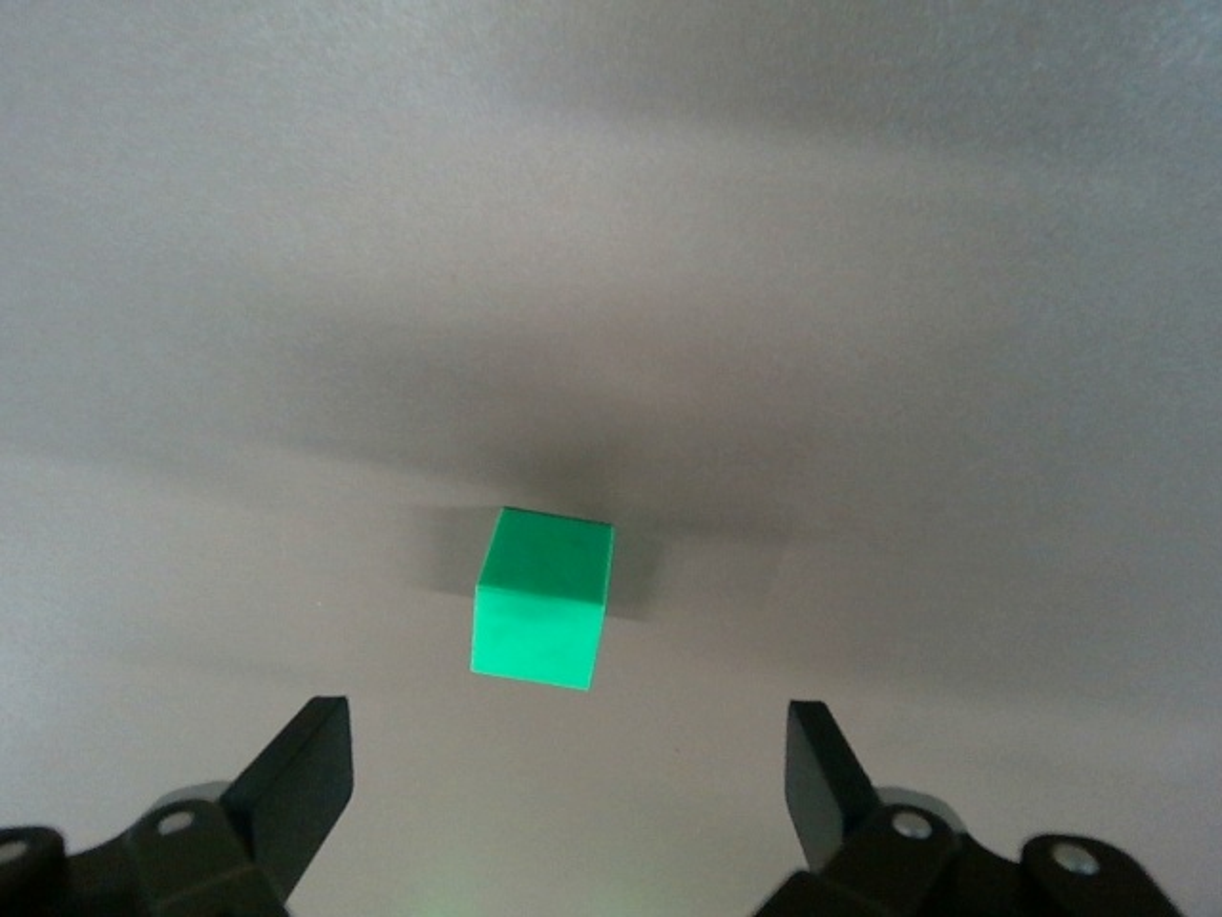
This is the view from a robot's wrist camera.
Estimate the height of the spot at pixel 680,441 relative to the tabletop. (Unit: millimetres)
Approx. 0 millimeters
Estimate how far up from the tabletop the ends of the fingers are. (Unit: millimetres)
Approx. 72 millimeters
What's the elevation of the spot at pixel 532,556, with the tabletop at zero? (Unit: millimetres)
Approx. 16 millimeters
